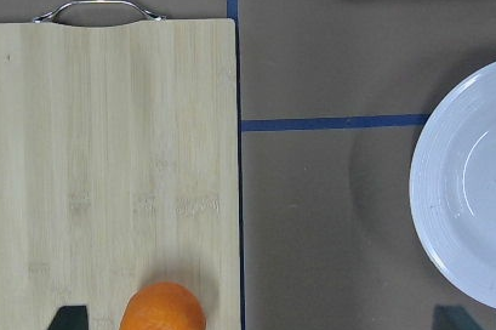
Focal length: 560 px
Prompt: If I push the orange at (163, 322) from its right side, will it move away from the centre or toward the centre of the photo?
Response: away from the centre

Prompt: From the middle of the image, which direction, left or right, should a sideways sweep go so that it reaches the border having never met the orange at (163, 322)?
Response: right

